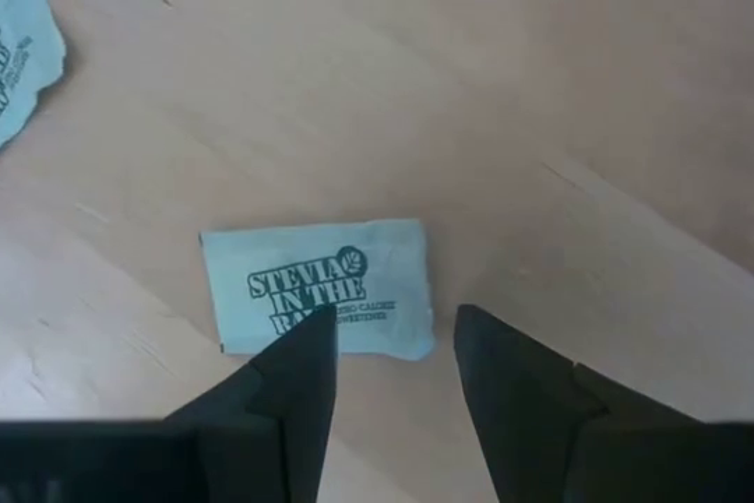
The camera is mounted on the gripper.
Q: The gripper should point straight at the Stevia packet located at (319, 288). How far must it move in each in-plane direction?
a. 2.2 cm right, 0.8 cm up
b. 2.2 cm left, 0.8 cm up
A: b
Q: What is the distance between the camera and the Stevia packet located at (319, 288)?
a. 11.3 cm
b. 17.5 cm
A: a
